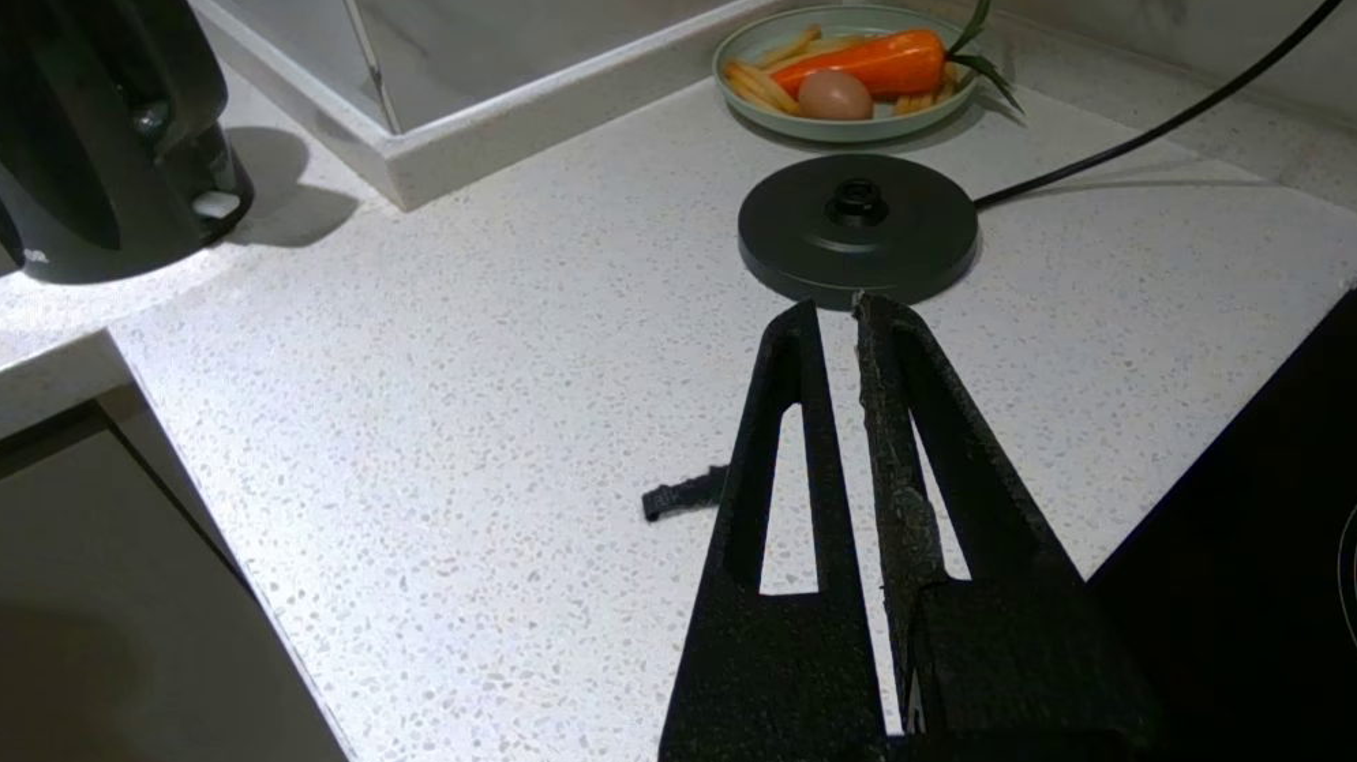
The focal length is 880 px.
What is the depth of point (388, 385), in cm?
45.8
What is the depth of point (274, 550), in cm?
38.5
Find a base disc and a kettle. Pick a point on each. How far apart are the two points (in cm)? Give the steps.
Base disc: at (858, 226), depth ≈ 50.7 cm
Kettle: at (56, 75), depth ≈ 46.6 cm
Gap across the image ≈ 43.7 cm
Depth gap = 50.7 - 46.6 = 4.1 cm
Distance = √(gap across the image² + depth gap²) = √(43.7² + 4.1²) = 43.9 cm
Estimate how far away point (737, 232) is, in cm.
52.5
